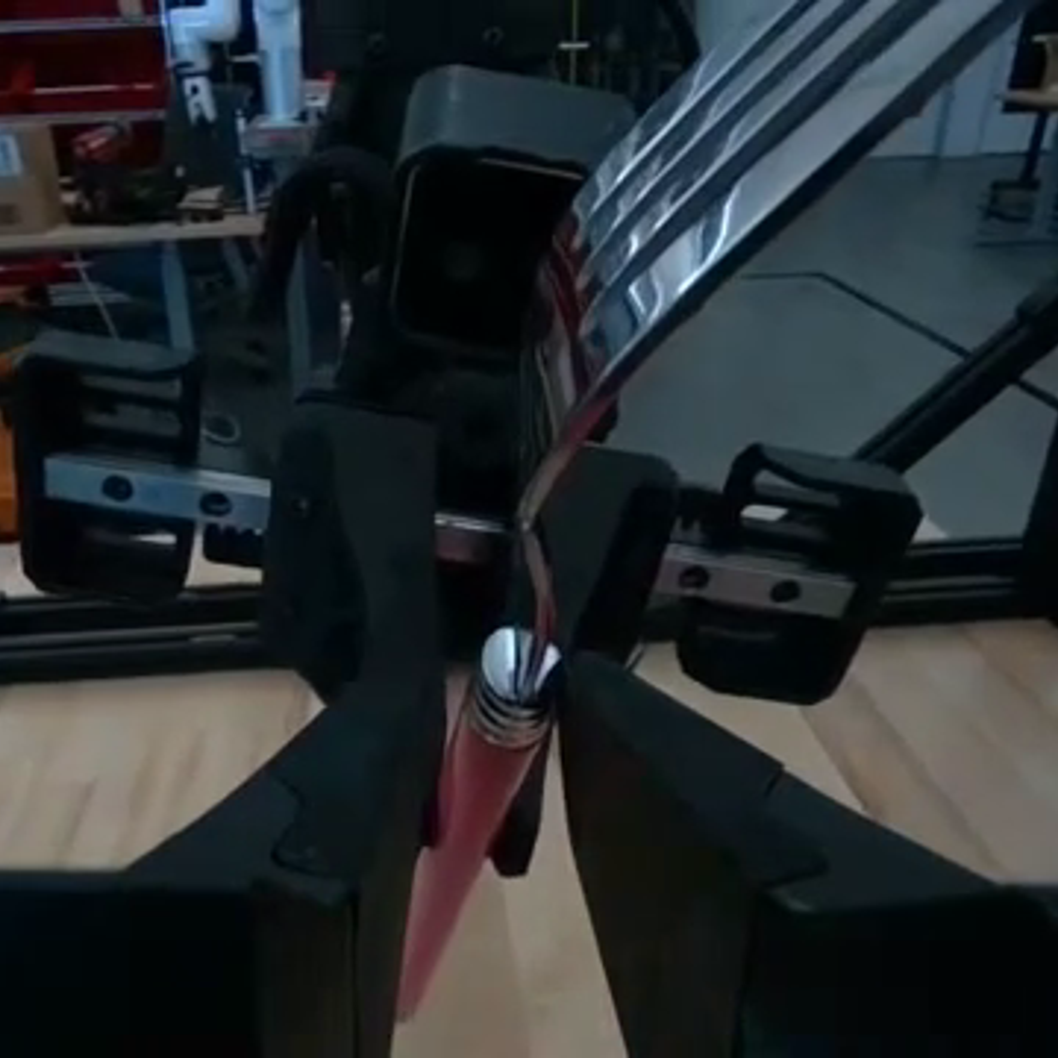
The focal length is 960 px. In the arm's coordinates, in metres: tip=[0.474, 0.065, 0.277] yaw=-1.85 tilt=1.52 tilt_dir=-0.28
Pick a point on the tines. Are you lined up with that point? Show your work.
Tines: pixel (765, 121)
Where the gripper would land if it went straight down: (506, 710)
Error right in the image ≈ 0.023 m
Error up in the image ≈ -0.007 m, after correcting for the viewing angle (in raw pixels, the point is above the landing spot)
Image right, in the arm's axes = (cos(yaw), sin(yaw)) = (cos(-1.85), sin(-1.85)) = (-0.276, -0.961)
Image up, in the arm's axes = (-sin(yaw), cos(yaw)) = (0.961, -0.276)
Move = error right × image right + error up × image up = 0.023 × (-0.276, -0.961) + (-0.007) × (0.961, -0.276) = (-0.013, -0.020) m
Goal = tip + move = (0.474, 0.065) + (-0.013, -0.020) = (0.461, 0.045) m
Distance to move = √((-0.013)² + (-0.020)²) = 0.024 m
Lined up (within 0.02 m)? 0.024 ≥ 0.02, so no
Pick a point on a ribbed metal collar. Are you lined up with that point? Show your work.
Ribbed metal collar: pixel (515, 683)
Where the gripper would land if it went straight down: (506, 710)
Error right in the image ≈ 0.001 m
Error up in the image ≈ 0.003 m
Image right, in the arm's axes = (cos(yaw), sin(yaw)) = (cos(-1.85), sin(-1.85)) = (-0.276, -0.961)
Image up, in the arm's axes = (-sin(yaw), cos(yaw)) = (0.961, -0.276)
Move = error right × image right + error up × image up = 0.001 × (-0.276, -0.961) + 0.003 × (0.961, -0.276) = (0.003, -0.002) m
Goal = tip + move = (0.474, 0.065) + (0.003, -0.002) = (0.477, 0.063) m
Distance to move = √(0.003² + (-0.002)²) = 0.004 m
Lined up (within 0.02 m)? 0.004 < 0.02, so yes
